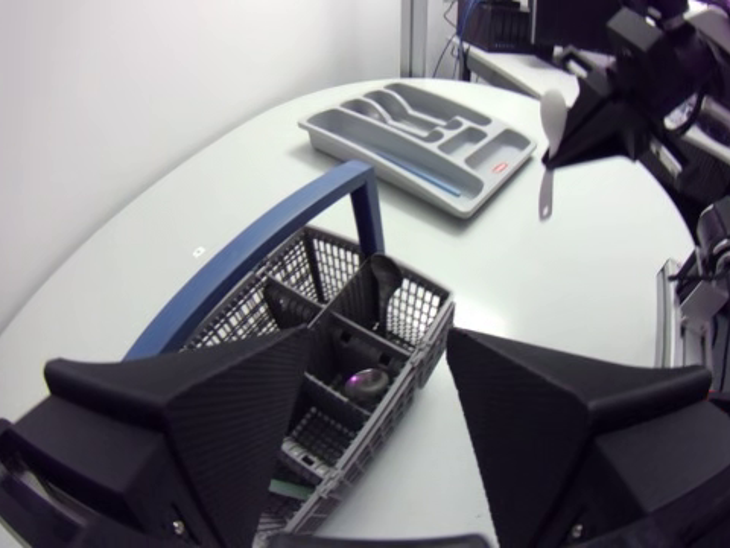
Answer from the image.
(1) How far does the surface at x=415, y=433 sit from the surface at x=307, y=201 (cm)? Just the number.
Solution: 23.4
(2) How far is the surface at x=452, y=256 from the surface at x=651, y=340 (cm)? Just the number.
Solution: 29.5
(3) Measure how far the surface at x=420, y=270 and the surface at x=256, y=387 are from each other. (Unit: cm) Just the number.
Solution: 36.1
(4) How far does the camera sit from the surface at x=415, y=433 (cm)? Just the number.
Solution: 29.5
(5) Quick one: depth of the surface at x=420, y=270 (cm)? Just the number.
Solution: 41.8
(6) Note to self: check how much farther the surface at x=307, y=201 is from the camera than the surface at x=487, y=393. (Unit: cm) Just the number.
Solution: 9.7
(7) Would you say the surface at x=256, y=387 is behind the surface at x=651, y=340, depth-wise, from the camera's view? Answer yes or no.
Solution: No.
